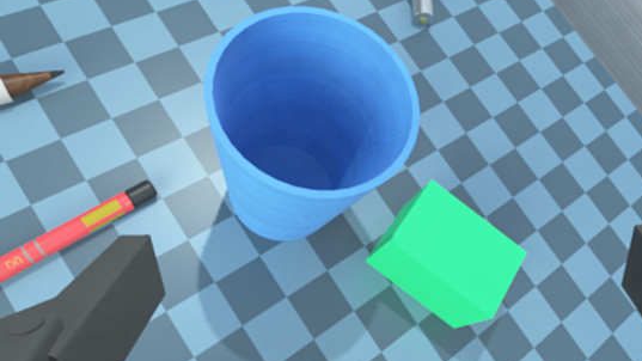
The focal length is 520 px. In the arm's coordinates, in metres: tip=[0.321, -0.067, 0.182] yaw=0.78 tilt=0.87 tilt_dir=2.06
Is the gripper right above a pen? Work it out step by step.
Pen: at (74, 230)
Going straight down, the gripper lands at: (284, 338)
Offset right in the image ≈ -0.102 m
Offset up in the image ≈ 0.048 m
Image right, in the arm's axes = (cos(yaw), sin(yaw)) = (cos(0.78), sin(0.78)) = (0.711, 0.703)
Image up, in the arm's axes = (-sin(yaw), cos(yaw)) = (-0.703, 0.711)
Move = offset right × image right + offset up × image up = -0.102 × (0.711, 0.703) + 0.048 × (-0.703, 0.711) = (-0.106, -0.038) m
Goal = tip + move = (0.321, -0.067) + (-0.106, -0.038) = (0.215, -0.105) m
Length of the move = √((-0.106)² + (-0.038)²) = 0.113 m
Lined up (within 0.02 m)? 0.113 ≥ 0.02, so no
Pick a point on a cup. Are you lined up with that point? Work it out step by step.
Cup: at (306, 117)
Going straight down, the gripper lands at: (284, 338)
Offset right in the image ≈ 0.001 m
Offset up in the image ≈ 0.110 m
Image right, in the arm's axes = (cos(yaw), sin(yaw)) = (cos(0.78), sin(0.78)) = (0.711, 0.703)
Image up, in the arm's axes = (-sin(yaw), cos(yaw)) = (-0.703, 0.711)
Move = offset right × image right + offset up × image up = 0.001 × (0.711, 0.703) + 0.110 × (-0.703, 0.711) = (-0.077, 0.079) m
Goal = tip + move = (0.321, -0.067) + (-0.077, 0.079) = (0.244, 0.012) m
Length of the move = √((-0.077)² + 0.079²) = 0.110 m
Lined up (within 0.02 m)? 0.110 ≥ 0.02, so no
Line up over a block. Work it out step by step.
Block: at (447, 257)
Going straight down, the gripper lands at: (284, 338)
Offset right in the image ≈ 0.073 m
Offset up in the image ≈ 0.036 m
Image right, in the arm's axes = (cos(yaw), sin(yaw)) = (cos(0.78), sin(0.78)) = (0.711, 0.703)
Image up, in the arm's axes = (-sin(yaw), cos(yaw)) = (-0.703, 0.711)
Move = offset right × image right + offset up × image up = 0.073 × (0.711, 0.703) + 0.036 × (-0.703, 0.711) = (0.027, 0.077) m
Goal = tip + move = (0.321, -0.067) + (0.027, 0.077) = (0.348, 0.010) m
Length of the move = √(0.027² + 0.077²) = 0.082 m
Lined up before the move (within 0.02 m)? 0.082 ≥ 0.02, so no
